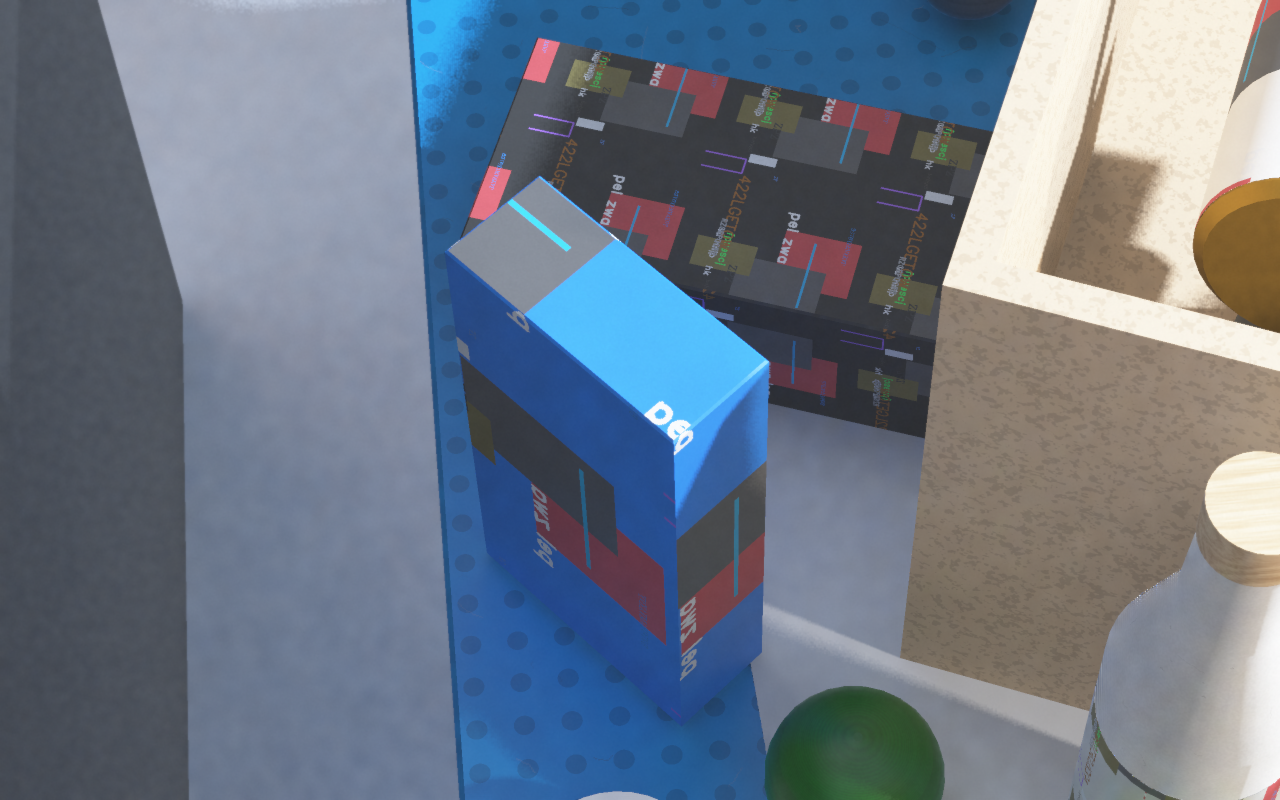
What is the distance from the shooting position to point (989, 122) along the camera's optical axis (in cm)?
108.4

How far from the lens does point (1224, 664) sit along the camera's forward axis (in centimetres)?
76.7

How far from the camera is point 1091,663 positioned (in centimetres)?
92.5

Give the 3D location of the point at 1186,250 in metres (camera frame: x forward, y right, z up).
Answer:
(1.046, 0.197, 0.054)

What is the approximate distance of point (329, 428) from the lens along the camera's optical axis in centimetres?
180.6

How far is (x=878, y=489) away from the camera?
999 mm

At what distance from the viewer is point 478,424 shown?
0.911 metres

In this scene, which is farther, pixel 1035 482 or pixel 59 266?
pixel 59 266

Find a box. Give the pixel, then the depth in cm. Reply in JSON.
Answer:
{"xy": [614, 446], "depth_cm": 83.5}

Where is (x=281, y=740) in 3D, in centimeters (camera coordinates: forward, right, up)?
(169.2, -21.0, -19.9)

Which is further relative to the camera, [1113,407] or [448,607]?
[448,607]

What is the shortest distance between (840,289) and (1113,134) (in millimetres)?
163

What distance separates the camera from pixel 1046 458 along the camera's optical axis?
83.3cm

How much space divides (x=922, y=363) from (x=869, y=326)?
0.024m

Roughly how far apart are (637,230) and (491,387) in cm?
12.5

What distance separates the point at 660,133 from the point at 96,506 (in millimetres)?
536

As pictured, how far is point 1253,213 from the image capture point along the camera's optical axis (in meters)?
0.884

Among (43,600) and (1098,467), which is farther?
(43,600)
